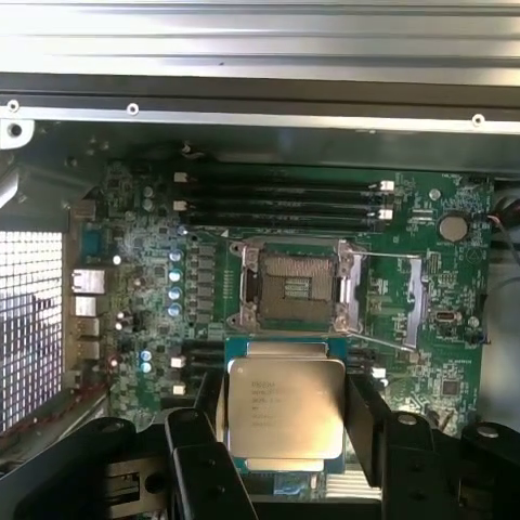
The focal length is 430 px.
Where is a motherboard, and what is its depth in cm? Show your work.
Location: (204, 255)
Opposite edges: (74, 292), (484, 301)
Size in the image = √((484 − 74)² + (301 − 292)²) = 410 px
True size ≈ 30.1 cm
Depth = focal length × true size / size in the image = 430 × 30.1 / 410 = 31.6 cm
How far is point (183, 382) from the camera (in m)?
0.32
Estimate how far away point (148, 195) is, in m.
0.32
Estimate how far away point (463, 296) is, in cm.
32.1
